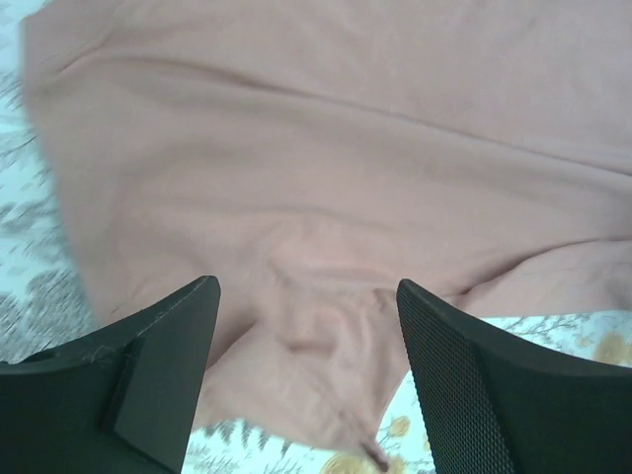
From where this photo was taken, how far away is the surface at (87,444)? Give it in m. about 0.066 meters
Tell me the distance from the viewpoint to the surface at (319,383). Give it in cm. about 27.9 centimeters
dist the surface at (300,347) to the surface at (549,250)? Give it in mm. about 231 millimeters
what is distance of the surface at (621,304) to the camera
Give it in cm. about 37.2 centimeters
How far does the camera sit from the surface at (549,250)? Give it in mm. about 331 millimeters
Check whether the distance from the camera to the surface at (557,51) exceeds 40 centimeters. no
